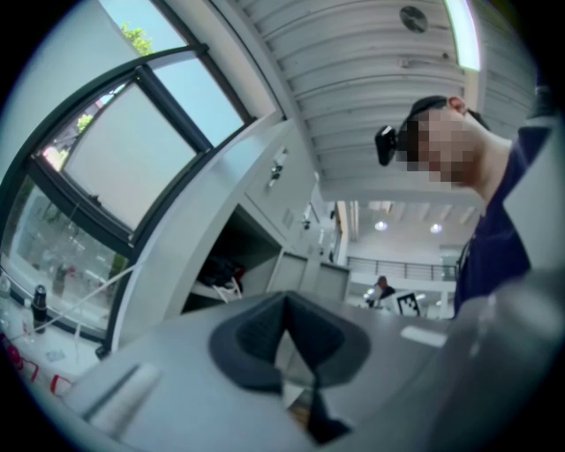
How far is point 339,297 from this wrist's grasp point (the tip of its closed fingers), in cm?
35.7

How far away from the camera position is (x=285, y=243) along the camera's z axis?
475 mm

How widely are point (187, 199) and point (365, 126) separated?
1.75 meters

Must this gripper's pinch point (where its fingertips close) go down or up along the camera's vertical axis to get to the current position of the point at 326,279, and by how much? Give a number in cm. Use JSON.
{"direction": "down", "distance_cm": 12.7}

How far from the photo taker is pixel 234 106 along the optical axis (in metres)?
1.00

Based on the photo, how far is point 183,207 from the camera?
17.14 inches

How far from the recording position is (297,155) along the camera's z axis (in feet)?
1.71

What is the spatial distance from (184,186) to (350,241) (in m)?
6.62

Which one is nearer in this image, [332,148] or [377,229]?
[332,148]

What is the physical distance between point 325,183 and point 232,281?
2001 millimetres

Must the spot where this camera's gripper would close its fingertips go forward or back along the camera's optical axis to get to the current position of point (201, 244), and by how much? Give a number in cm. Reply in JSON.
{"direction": "forward", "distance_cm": 11.6}

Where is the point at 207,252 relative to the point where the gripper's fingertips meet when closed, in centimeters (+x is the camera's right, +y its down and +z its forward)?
(-15.6, -0.1, 12.7)

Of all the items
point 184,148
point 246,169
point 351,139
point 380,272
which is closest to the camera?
point 246,169

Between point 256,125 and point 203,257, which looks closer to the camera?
point 203,257

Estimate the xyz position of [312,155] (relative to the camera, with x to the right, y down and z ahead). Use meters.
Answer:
(0.365, -0.893, 1.576)

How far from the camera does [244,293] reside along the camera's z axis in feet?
1.47

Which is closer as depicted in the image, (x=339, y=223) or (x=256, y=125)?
(x=256, y=125)

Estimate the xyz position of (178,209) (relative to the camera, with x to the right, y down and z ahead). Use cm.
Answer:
(-42.2, -6.3, 45.4)

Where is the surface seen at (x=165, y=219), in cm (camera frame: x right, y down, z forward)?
(-61.4, -3.1, 56.0)

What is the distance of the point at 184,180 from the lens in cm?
68.6

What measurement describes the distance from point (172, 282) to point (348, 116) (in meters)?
1.81

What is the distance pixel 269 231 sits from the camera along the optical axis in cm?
39.7

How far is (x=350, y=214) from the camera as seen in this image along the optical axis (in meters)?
5.19

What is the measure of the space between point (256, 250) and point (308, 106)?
5.187ft

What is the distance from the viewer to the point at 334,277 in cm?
41.2

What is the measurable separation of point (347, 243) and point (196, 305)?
6.33 metres

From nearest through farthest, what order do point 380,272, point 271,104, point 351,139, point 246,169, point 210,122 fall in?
point 246,169
point 210,122
point 271,104
point 351,139
point 380,272
